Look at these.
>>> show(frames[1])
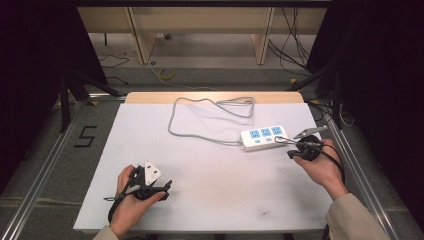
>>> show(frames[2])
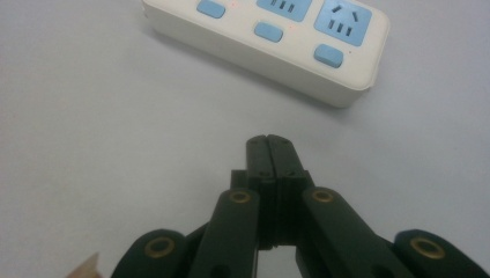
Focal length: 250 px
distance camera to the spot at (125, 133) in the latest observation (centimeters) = 17
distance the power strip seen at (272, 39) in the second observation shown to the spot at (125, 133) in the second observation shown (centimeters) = 11
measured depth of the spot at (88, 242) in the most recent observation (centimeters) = 15
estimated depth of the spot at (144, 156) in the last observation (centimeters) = 16
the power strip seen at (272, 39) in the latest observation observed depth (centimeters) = 16
